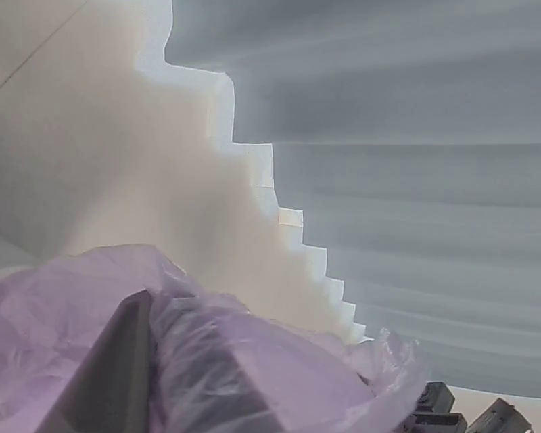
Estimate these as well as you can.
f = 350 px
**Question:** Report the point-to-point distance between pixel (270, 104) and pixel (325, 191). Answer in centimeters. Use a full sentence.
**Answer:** The segment joining pixel (270, 104) and pixel (325, 191) has a length of 22.3 centimeters.

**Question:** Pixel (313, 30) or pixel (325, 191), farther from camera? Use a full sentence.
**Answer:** Between pixel (313, 30) and pixel (325, 191), the object deeper in the scene is pixel (325, 191).

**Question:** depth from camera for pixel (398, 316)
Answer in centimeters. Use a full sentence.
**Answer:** The picture puts pixel (398, 316) at a depth of 120.6 centimeters.

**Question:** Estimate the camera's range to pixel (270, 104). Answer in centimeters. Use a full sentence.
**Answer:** Relative to the camera, pixel (270, 104) sits at a depth of 60.7 centimeters.

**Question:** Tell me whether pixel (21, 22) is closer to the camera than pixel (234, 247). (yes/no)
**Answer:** Yes.

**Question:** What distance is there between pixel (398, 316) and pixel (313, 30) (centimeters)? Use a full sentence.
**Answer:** The direct distance between pixel (398, 316) and pixel (313, 30) works out to 105.7 centimeters.

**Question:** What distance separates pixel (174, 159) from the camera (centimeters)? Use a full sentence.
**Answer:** Pixel (174, 159) appears at a camera distance of 58.3 centimeters.

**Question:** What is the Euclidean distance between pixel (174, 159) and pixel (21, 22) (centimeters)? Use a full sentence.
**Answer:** distance from pixel (174, 159) to pixel (21, 22) is roughly 33.4 centimeters

